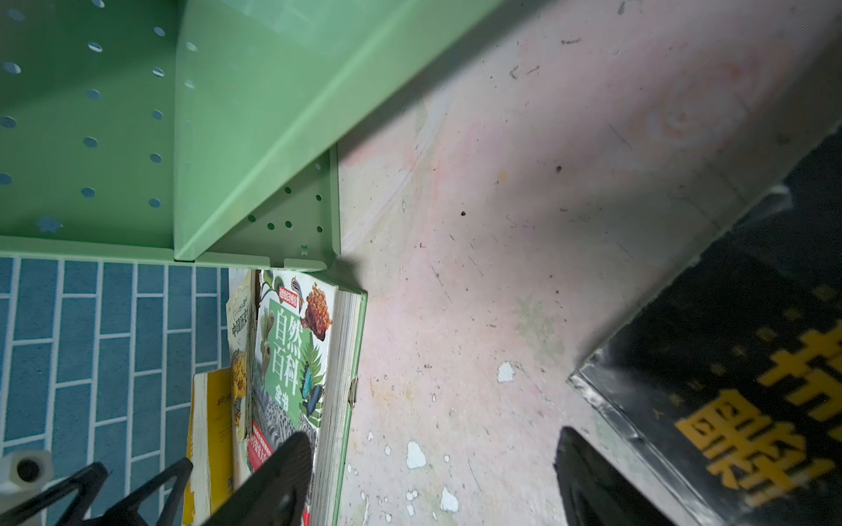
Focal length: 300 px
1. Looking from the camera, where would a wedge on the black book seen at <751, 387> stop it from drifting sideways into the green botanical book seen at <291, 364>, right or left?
left
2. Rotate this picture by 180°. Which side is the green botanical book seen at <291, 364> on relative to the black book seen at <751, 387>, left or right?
right
